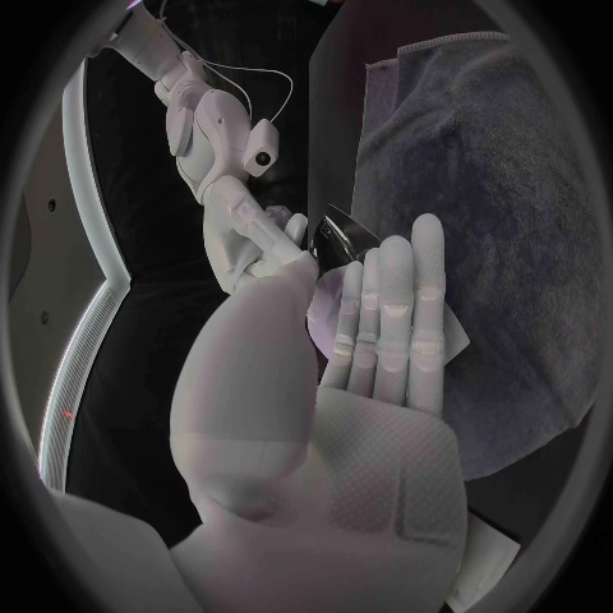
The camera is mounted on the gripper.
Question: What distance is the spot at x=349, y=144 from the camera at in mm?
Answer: 246 mm

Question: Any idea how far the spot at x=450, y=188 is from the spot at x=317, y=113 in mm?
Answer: 475 mm

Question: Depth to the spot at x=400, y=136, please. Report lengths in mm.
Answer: 128 mm

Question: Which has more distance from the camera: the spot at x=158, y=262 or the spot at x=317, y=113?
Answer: the spot at x=158, y=262

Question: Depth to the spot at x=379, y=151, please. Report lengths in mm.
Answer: 166 mm

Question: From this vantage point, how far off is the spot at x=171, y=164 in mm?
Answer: 806 mm

